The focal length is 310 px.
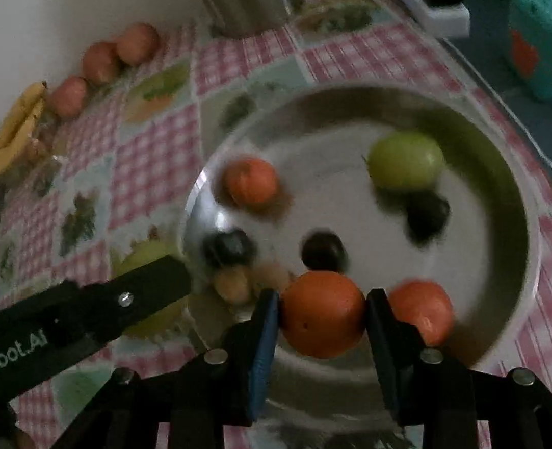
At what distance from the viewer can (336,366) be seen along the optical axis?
17.3 cm

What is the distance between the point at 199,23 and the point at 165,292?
477mm

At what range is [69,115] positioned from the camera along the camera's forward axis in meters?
0.44

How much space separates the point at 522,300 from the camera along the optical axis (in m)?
0.12

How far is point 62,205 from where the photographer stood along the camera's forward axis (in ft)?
1.17

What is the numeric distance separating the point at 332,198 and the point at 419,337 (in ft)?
0.47

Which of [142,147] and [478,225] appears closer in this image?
[478,225]

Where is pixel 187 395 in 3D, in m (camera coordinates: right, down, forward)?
(-0.023, 0.042, 0.068)

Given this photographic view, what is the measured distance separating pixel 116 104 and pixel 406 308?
0.45m

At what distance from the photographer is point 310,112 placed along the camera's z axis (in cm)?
23.2

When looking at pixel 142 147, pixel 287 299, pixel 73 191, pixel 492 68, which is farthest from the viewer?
pixel 73 191

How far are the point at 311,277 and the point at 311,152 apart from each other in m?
0.14

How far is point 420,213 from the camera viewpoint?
0.17 m

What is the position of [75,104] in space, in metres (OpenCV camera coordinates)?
(-0.357, -0.200, 0.434)

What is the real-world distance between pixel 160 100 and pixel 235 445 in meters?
0.37

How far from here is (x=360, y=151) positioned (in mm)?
223

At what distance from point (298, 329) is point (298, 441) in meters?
0.10

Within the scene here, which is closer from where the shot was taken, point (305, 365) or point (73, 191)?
point (305, 365)

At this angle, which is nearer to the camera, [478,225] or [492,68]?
[478,225]

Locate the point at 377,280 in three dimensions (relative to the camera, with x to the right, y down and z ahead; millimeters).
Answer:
(63, 36, 185)

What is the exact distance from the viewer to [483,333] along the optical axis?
131 mm

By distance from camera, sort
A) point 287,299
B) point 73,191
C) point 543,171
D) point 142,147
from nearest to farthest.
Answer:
point 287,299
point 543,171
point 142,147
point 73,191

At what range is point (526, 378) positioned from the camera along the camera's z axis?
0.06 m
